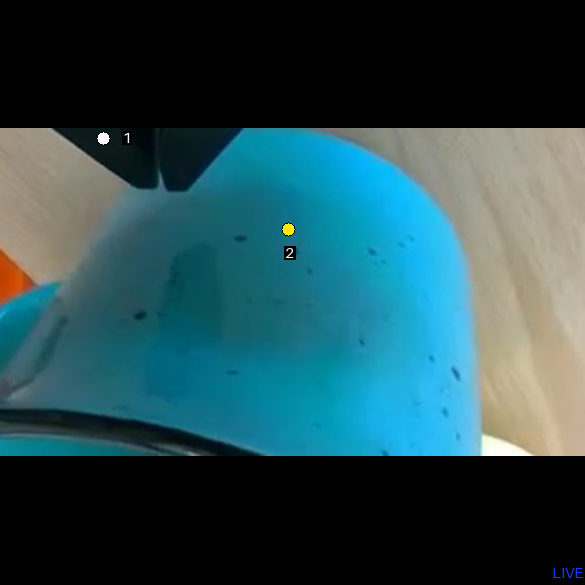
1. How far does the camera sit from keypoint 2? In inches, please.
4.7 inches
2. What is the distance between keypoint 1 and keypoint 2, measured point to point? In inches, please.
1.9 inches
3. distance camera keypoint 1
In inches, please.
3.1 inches
